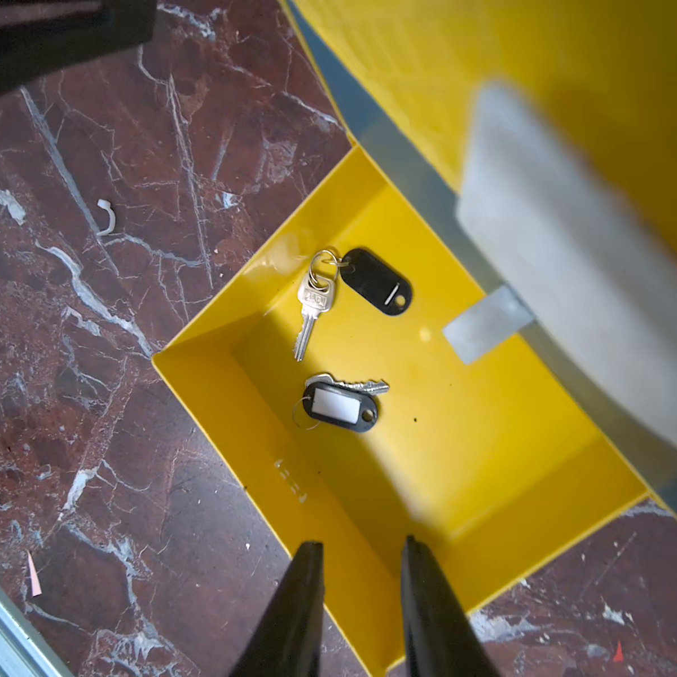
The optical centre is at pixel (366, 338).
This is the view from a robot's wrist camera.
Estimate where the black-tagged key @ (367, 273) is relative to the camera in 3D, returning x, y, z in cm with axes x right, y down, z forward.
0.5, -3.8, 23.0
